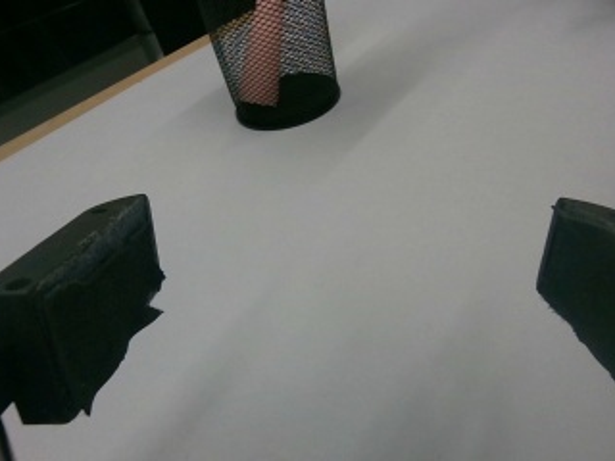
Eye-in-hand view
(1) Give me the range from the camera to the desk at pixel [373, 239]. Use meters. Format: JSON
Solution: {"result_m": 0.202}
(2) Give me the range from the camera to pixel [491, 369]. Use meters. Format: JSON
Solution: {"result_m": 0.142}
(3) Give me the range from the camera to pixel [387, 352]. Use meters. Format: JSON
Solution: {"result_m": 0.156}
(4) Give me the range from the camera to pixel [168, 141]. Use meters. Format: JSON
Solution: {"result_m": 0.328}
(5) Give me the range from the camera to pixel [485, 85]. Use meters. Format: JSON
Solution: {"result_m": 0.288}
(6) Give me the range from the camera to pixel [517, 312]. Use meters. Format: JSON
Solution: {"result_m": 0.157}
